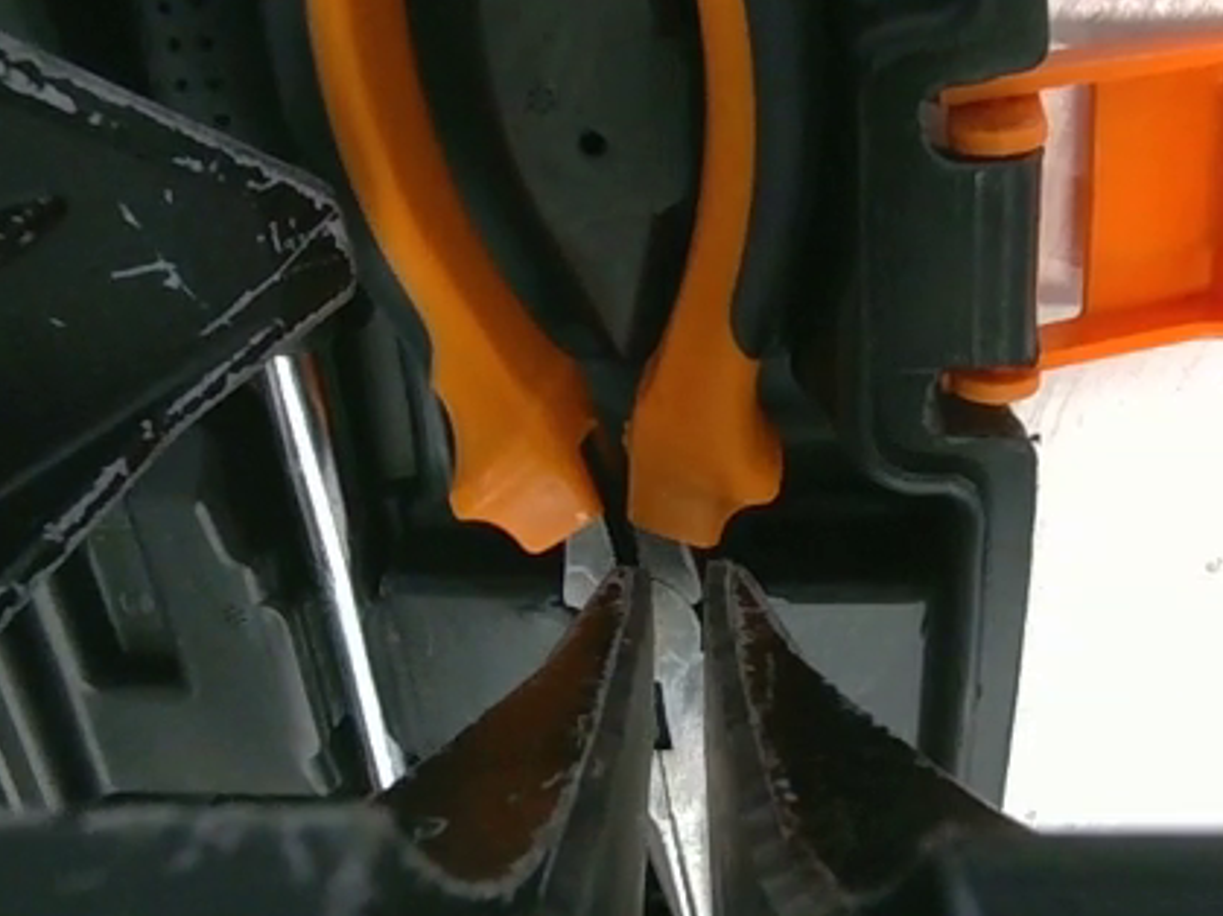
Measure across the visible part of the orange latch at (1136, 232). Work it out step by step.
True span ~ 3.7 cm
Endpoints: (1132, 43), (1140, 349)
Span in pixels = sqrt((1140 - 1132)**2 + (349 - 43)**2) = 306 px
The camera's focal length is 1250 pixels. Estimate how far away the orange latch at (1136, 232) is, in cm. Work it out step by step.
Depth = focal length * true span / span in pixels = 1250 * 3.7 / 306 = 15.1 cm
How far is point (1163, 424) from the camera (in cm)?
17.1
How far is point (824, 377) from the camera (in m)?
0.14
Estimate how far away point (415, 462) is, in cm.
17.1
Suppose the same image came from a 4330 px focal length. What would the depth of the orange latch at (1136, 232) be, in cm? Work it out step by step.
Depth = focal length * true span / span in pixels = 4330 * 3.7 / 306 = 52.4 cm
